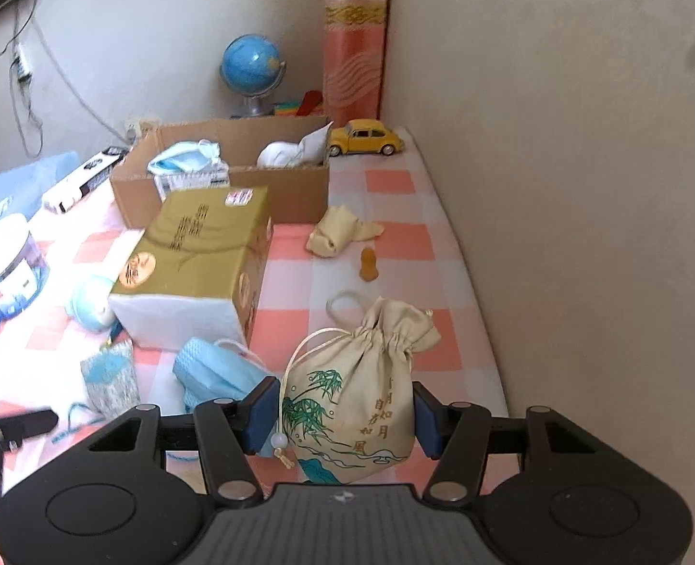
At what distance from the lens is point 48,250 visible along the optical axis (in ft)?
1.08

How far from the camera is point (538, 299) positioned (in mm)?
205

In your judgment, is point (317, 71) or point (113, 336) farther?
point (317, 71)

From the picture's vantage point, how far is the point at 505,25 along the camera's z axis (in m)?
0.21

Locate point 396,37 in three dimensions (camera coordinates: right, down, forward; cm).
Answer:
(10.5, -52.7, 63.4)

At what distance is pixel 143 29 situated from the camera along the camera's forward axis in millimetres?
912

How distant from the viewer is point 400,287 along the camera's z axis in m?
0.29

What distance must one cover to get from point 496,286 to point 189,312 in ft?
0.73

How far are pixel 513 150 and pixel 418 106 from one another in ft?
1.04

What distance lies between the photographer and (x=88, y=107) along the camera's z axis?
108.2cm

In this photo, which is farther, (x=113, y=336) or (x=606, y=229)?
(x=113, y=336)

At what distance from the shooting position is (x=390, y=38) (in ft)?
2.28

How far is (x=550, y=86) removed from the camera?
6.80 inches

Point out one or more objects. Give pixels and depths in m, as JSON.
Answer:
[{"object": "cloth pouch", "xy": [351, 397], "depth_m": 0.119}, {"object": "checked tablecloth", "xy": [395, 243], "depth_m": 0.335}]

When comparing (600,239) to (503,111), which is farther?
(503,111)

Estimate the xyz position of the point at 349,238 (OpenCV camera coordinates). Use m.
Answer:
(0.002, -0.038, 0.311)

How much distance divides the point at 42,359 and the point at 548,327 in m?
0.39

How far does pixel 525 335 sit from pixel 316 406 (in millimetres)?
163
